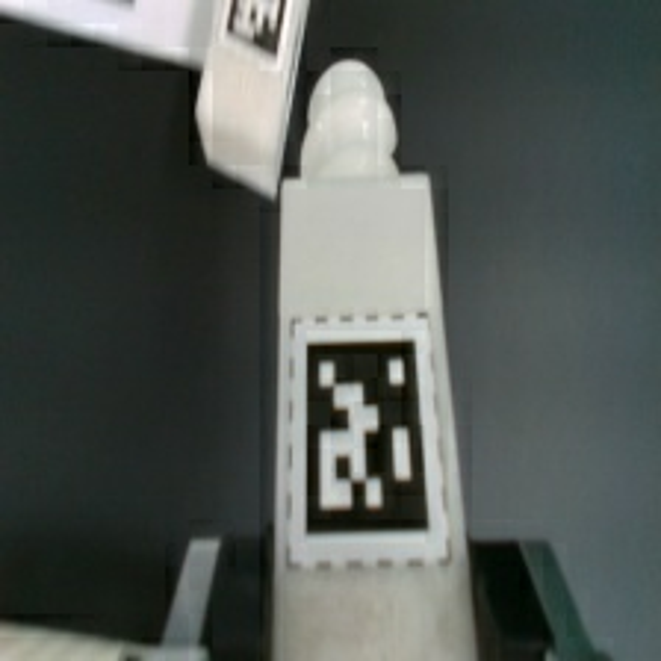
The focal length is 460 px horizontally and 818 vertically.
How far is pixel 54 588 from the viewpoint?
17.8cm

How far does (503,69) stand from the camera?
0.219 meters

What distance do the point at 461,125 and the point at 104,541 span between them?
18.0cm

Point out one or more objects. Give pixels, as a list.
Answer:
- leg (361, 326)

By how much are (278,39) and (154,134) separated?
6.0cm

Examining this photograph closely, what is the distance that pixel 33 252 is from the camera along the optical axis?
0.187m

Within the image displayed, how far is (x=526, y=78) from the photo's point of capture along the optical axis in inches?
8.66

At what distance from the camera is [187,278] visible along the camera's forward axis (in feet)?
0.633

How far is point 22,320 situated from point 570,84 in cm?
24.7

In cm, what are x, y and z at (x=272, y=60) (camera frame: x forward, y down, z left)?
(17.5, -5.6, 2.3)

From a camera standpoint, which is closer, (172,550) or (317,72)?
(172,550)

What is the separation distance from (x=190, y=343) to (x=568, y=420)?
0.165 m

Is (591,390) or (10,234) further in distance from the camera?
(591,390)

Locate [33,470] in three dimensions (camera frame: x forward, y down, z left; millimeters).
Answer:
(181, 32, 116)

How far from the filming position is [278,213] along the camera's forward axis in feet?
0.656

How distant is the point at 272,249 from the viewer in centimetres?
19.8

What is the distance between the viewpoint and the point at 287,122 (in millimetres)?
205
